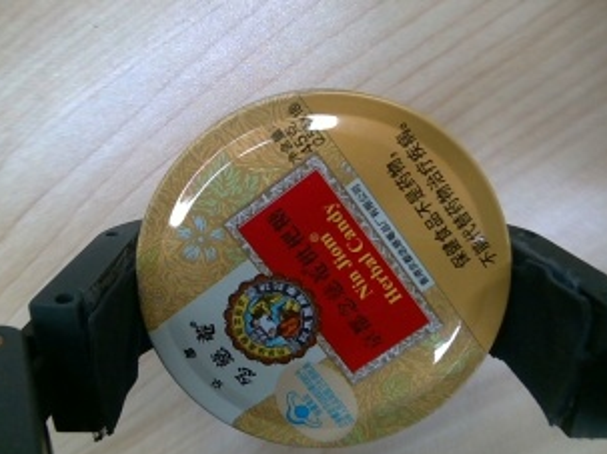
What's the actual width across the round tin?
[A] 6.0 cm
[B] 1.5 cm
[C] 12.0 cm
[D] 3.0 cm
A
